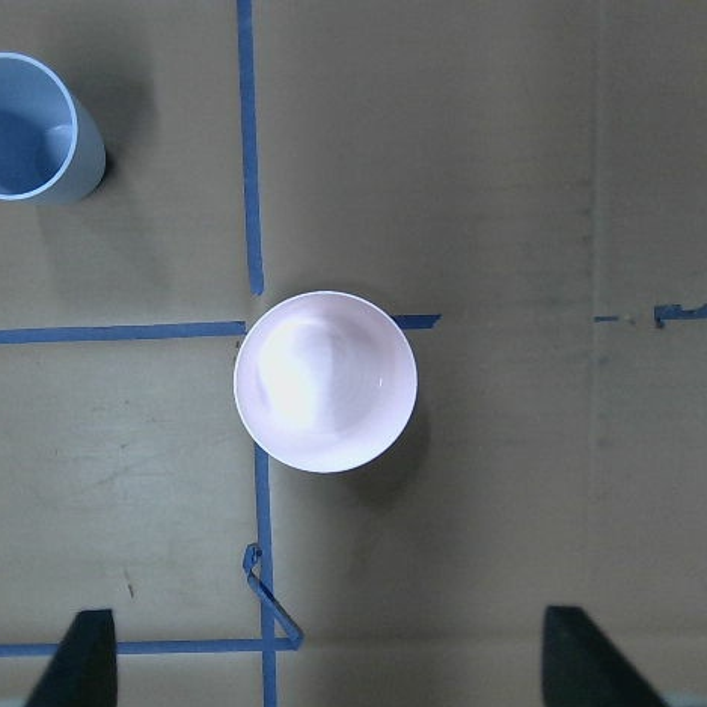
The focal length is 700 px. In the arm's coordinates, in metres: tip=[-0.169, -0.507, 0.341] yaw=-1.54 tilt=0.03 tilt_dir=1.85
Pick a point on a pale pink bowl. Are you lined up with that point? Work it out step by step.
Pale pink bowl: at (324, 383)
Going straight down, the gripper lands at: (310, 391)
Error right in the picture ~ 0.010 m
Error up in the picture ~ 0.006 m
Picture right, in the arm's axes = (cos(yaw), sin(yaw)) = (cos(-1.54), sin(-1.54)) = (0.031, -1.000)
Picture up, in the arm's axes = (-sin(yaw), cos(yaw)) = (1.000, 0.031)
Move = error right * picture right + error up * picture up = 0.010 * (0.031, -1.000) + 0.006 * (1.000, 0.031) = (0.006, -0.010) m
Target = tip + move = (-0.169, -0.507) + (0.006, -0.010) = (-0.163, -0.517) m
Length of the move = sqrt(0.006**2 + (-0.010)**2) = 0.012 m
Lined up (within 0.02 m)? 0.012 < 0.02, so yes
